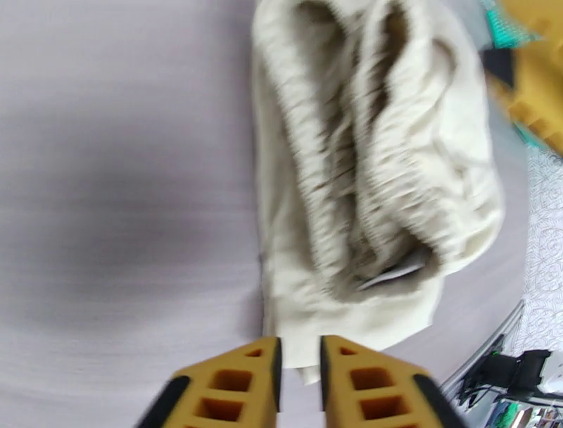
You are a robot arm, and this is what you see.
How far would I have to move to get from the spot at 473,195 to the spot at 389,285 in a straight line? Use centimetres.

9.2

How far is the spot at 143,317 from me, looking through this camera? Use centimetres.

11.8

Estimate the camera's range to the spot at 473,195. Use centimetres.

17.0

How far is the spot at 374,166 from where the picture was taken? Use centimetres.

12.7

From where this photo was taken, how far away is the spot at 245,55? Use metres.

0.149

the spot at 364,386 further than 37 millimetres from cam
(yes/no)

Yes

